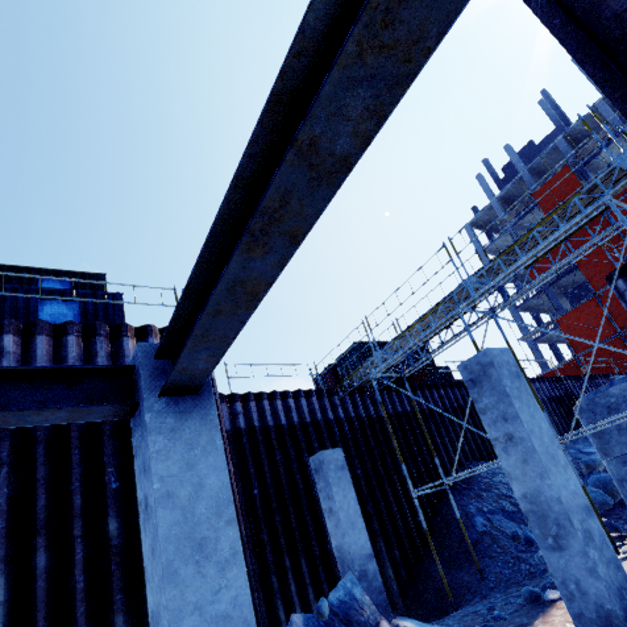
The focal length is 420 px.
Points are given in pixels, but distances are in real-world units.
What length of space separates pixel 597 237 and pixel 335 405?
9493mm

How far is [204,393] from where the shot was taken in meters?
3.71

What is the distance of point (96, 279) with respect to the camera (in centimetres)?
1473

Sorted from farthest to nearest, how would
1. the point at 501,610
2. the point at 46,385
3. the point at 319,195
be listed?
the point at 501,610
the point at 46,385
the point at 319,195

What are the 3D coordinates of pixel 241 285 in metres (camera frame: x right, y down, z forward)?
(-0.42, -0.15, 2.47)

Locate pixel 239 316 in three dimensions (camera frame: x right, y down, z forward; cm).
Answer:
(-49, 4, 276)

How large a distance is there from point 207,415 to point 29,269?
13321mm

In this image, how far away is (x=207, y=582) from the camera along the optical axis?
9.37ft

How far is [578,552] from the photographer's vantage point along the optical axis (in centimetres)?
508

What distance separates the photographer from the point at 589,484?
15.2 m

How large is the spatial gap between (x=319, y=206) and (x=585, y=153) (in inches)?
1877

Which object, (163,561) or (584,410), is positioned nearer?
(163,561)

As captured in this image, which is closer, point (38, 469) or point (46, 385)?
point (46, 385)

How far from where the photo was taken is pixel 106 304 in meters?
11.6

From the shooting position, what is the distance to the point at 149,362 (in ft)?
11.9

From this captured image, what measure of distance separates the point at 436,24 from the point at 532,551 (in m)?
15.0

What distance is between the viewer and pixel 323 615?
225 inches

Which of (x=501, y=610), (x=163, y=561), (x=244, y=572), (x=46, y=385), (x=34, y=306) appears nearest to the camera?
(x=163, y=561)

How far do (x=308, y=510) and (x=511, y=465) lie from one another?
852 centimetres

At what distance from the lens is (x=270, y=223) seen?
211 cm

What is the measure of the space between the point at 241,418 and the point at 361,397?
5.32 m

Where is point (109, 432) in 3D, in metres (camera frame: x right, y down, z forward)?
(-3.72, 2.20, 7.44)
